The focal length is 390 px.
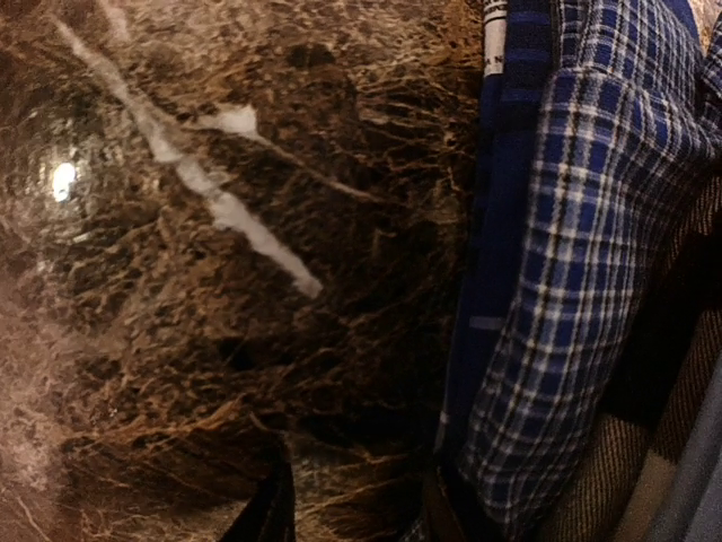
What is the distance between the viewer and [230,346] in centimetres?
8.2

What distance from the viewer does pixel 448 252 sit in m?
0.098

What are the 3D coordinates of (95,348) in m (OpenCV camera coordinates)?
(-0.055, 0.016, 0.070)

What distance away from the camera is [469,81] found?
90 mm

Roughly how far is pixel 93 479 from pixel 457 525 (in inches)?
3.45

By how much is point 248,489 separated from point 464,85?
0.399 feet

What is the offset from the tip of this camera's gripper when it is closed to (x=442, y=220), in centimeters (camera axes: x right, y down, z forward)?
(2.1, -6.7, 0.3)

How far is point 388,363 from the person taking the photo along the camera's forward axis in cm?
9.9

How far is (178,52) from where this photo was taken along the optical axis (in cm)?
6.4

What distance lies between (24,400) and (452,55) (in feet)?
0.443

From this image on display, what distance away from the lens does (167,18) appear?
0.061 m

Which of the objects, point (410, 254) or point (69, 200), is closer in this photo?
point (69, 200)

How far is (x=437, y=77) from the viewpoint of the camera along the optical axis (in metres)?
0.086

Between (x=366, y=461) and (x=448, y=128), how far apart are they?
0.094 meters

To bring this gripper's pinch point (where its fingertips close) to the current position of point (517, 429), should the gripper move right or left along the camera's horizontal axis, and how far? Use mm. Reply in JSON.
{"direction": "right", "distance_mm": 26}

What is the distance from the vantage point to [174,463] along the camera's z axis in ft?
0.269

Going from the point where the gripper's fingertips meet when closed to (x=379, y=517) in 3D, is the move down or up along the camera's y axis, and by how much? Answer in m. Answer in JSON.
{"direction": "down", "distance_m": 0.029}

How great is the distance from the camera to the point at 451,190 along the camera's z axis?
3.73 inches

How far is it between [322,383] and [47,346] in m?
0.066

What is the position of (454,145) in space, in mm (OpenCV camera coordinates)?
(26, -32, 92)

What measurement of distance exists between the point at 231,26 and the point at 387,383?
0.094 meters

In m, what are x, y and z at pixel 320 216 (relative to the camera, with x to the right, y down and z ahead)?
(-0.007, -0.012, 0.083)

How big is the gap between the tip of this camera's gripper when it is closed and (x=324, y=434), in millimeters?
15

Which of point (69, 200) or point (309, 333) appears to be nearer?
point (69, 200)

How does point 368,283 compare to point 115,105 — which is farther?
point 368,283
